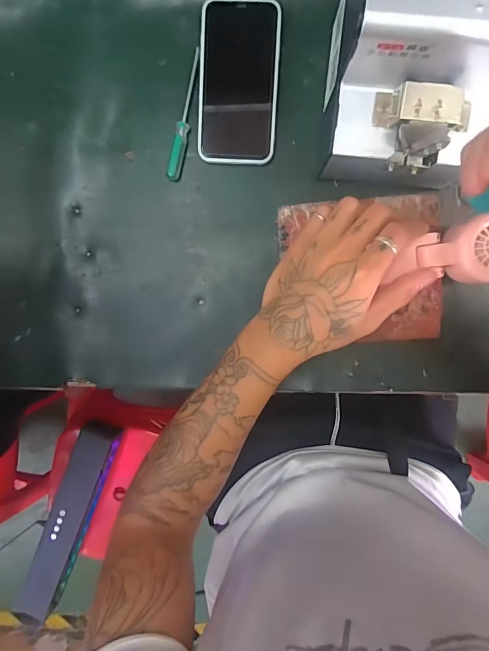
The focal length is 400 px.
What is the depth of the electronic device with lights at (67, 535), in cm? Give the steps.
Edge pixels: (104, 423), (31, 622)
Real size across the view ≈ 37.9 cm
Apparent size = √((104 - 31)² + (622 - 423)²) = 212 px
Distance from the camera = focal length × real size / apparent size = 400 × 37.9 / 212 = 71.5 cm
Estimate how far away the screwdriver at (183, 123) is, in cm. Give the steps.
Edge pixels: (198, 48), (169, 180)
Real size across the view ≈ 13.3 cm
Apparent size = √((198 - 169)² + (180 - 48)²) = 135 px
Distance from the camera = focal length × real size / apparent size = 400 × 13.3 / 135 = 39.4 cm
